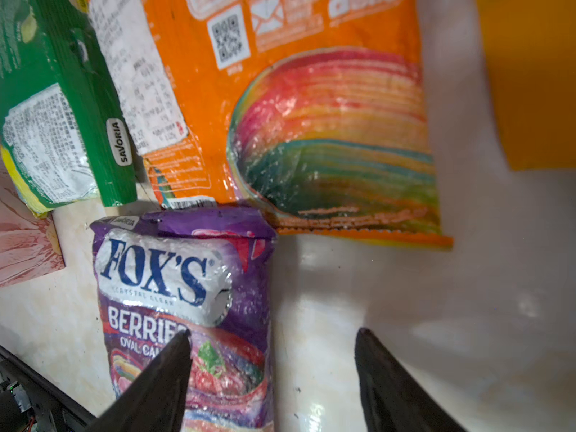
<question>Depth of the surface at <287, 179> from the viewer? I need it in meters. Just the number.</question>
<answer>0.078</answer>
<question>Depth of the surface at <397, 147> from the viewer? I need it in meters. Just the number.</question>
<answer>0.067</answer>
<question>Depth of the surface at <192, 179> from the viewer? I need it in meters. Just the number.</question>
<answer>0.099</answer>
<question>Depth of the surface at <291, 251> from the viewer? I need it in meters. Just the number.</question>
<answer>0.111</answer>
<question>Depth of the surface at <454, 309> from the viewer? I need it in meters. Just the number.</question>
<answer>0.089</answer>
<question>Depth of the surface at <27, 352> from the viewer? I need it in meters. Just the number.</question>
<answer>0.321</answer>
